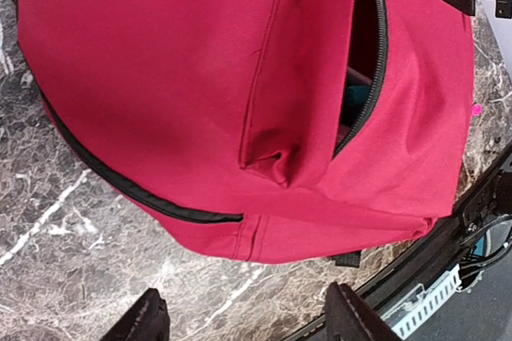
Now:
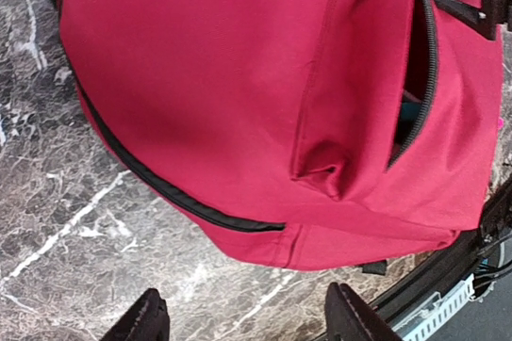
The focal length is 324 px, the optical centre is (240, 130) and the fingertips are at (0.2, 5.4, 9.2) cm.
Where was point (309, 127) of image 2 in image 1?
[257, 115]
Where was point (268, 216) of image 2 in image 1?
[222, 206]
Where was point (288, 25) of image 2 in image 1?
[234, 16]
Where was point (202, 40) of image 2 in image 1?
[150, 36]
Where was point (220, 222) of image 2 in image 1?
[174, 214]
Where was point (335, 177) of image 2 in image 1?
[281, 163]
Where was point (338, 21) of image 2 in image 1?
[284, 7]
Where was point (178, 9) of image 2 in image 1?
[127, 8]
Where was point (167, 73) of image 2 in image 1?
[117, 69]
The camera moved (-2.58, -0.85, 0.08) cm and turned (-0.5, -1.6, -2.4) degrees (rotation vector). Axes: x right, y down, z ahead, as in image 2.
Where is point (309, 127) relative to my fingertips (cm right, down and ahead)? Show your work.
Same point in image 1: (257, 115)
Lens distortion: small
Without the rotation = (257, 115) rotated by (0.5, 1.6, 2.4) degrees = (267, 113)
Disparity in x = 267 - 309 = -42 px
Pixels from centre = 267 - 240 = 27 px
Depth = (focal length · move right - pixels from centre · move ahead) / disparity = (324 · (-2.58) - 27 · 0.08) / (-42) = (-835.92 - 2.16) / (-42) = -838.08 / (-42) = 20.0 cm
Right of the camera = (x - centre x) · depth / focal length = (309 - 240) · 20.0 / 324 = 4.3 cm
Down from the camera = (y - centre y) · depth / focal length = (127 - 130) · 20.0 / 324 = -0.2 cm
From the fingertips = (right, down, depth) - fingertips = (4.3, -0.2, 20.0) - (0.2, 5.4, 9.2) = (4.1, -5.6, 10.8) cm
Is that point where the fingertips would close? no
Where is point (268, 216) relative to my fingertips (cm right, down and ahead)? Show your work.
Same point in image 1: (222, 206)
Lens distortion: small
Without the rotation = (222, 206) rotated by (0.5, 1.6, 2.4) degrees = (228, 202)
Disparity in x = 228 - 268 = -40 px
Pixels from centre = 228 - 240 = -12 px
Depth = (focal length · move right - pixels from centre · move ahead) / disparity = (324 · (-2.58) - (-12) · 0.08) / (-40) = (-835.92 - (-0.96)) / (-40) = -834.96 / (-40) = 20.9 cm
Right of the camera = (x - centre x) · depth / focal length = (268 - 240) · 20.9 / 324 = 1.8 cm
Down from the camera = (y - centre y) · depth / focal length = (216 - 130) · 20.9 / 324 = 5.5 cm
From the fingertips = (right, down, depth) - fingertips = (1.8, 5.5, 20.9) - (0.2, 5.4, 9.2) = (1.6, 0.1, 11.7) cm
Is that point where the fingertips would close? no
